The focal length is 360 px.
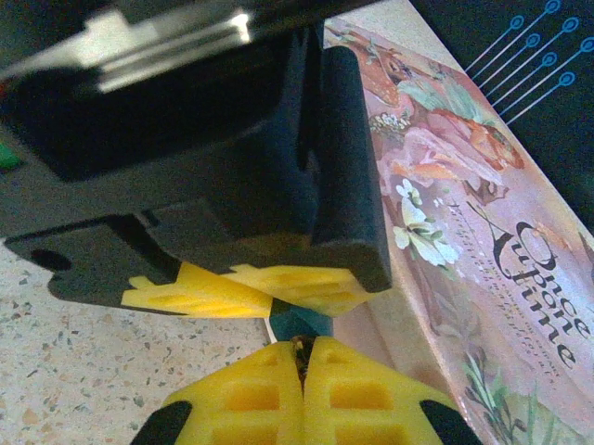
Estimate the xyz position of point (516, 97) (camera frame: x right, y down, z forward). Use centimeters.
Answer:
(32.3, -19.0, 53.2)

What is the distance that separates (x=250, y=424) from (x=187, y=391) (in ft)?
0.051

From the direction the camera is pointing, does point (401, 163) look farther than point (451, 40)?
No

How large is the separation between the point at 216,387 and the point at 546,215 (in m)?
0.204

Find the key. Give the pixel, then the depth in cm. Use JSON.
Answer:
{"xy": [300, 349], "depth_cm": 8.5}

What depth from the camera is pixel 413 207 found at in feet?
0.449

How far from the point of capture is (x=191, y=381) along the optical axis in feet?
0.485

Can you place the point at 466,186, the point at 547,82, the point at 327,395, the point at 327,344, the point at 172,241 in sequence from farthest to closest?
the point at 547,82, the point at 466,186, the point at 327,344, the point at 327,395, the point at 172,241

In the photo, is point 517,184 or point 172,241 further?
point 517,184

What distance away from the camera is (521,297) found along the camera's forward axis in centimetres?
14.5

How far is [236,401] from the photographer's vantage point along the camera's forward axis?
7.3cm

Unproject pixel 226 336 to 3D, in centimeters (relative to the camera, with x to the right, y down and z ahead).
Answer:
(-3.2, 5.0, 16.5)

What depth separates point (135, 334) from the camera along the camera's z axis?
14.6 centimetres

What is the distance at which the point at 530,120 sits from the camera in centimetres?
52.3

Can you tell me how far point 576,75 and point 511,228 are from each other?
45.4 cm

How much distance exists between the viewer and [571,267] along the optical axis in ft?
0.599

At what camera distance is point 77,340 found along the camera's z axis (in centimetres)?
13.5

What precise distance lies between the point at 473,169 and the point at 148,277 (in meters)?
0.169
